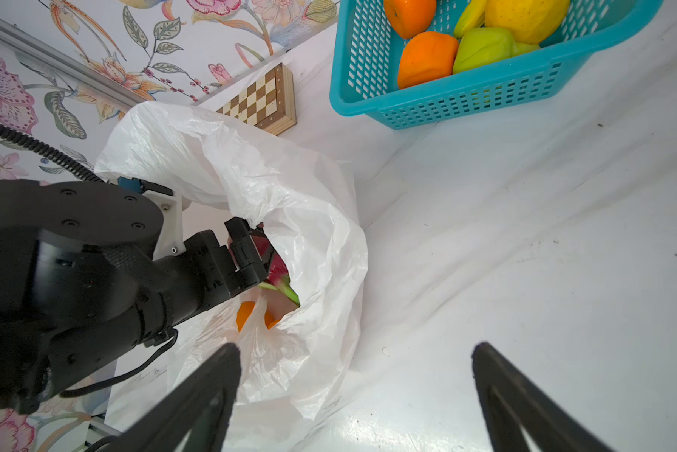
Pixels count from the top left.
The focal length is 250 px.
Is the banana at (472, 17) still farther away than 21 cm along the line the tool tip is pointing? Answer yes or no. -> yes
To point the jaws dead-on at the bag at (235, 169), how much should they move horizontally and vertically in the tool frame? -> Jog 9.3 cm left and 2.4 cm up.
I need to line up with the banana at (472, 17). How far sideways? -> For the banana at (472, 17): 15.2 cm right.
Distance from the end of the fingers to the orange at (429, 52), please. -> approx 30.3 cm
Along the gripper's pointing direction, how far is the fingertip plane from the bag at (235, 169)? -> It's 14.0 cm.
